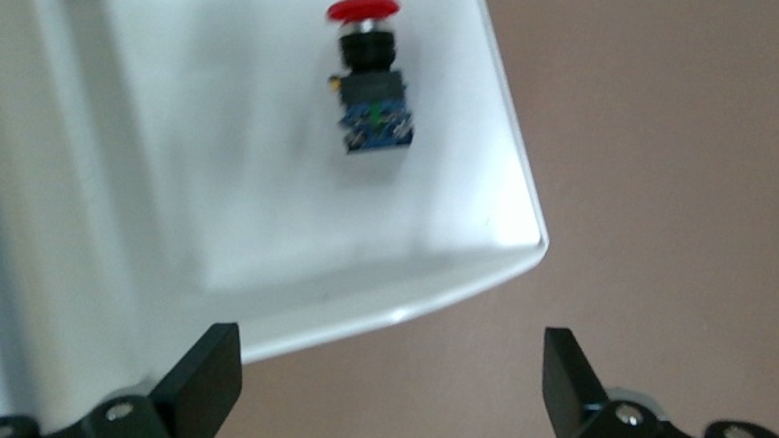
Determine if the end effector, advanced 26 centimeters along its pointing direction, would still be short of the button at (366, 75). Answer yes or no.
no

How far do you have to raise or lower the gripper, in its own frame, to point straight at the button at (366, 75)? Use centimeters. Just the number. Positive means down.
-8.7

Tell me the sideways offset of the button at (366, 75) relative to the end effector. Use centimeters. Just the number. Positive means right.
-2.2

